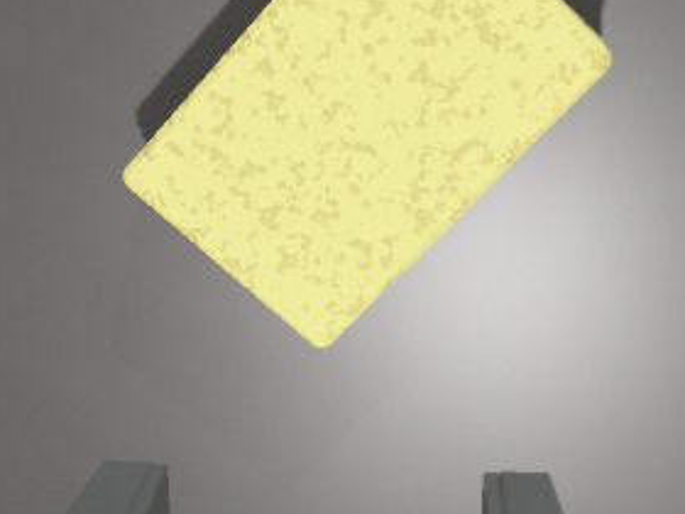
I need to know: is the point at (x=527, y=57) nearer the camera than the point at (x=23, y=368) is? yes
I want to know how far the point at (x=551, y=336) is from the camera. In camera coordinates, the point at (x=551, y=336) has a depth of 0.352 m.
Between the point at (x=23, y=368) and the sponge at (x=368, y=104), what's the distance? The straight-line distance between the point at (x=23, y=368) and the sponge at (x=368, y=104) is 0.148 m.
what depth is the sponge at (x=368, y=104) at Relative to the camera, the sponge at (x=368, y=104) sits at a depth of 0.305 m.
At what distance from the camera does the point at (x=551, y=346) appear? The point at (x=551, y=346) lies at roughly 0.353 m from the camera.
Let me know the depth of the point at (x=431, y=219). The camera sees the point at (x=431, y=219) at a depth of 0.314 m.
Let me know the depth of the point at (x=585, y=221). The distance between the camera and the point at (x=585, y=221) comes out to 0.339 m.
